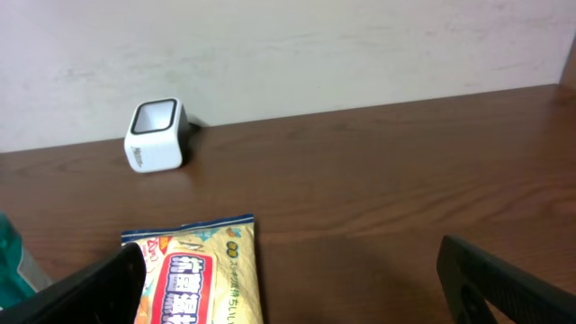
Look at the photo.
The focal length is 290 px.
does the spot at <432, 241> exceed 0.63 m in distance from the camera no
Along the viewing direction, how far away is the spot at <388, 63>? 0.564 m
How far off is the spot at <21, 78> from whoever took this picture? 0.560 m
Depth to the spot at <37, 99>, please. 0.582 m
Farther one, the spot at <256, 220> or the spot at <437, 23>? the spot at <437, 23>
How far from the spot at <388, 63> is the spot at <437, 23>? 0.106 m
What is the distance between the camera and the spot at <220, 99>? 0.593 m
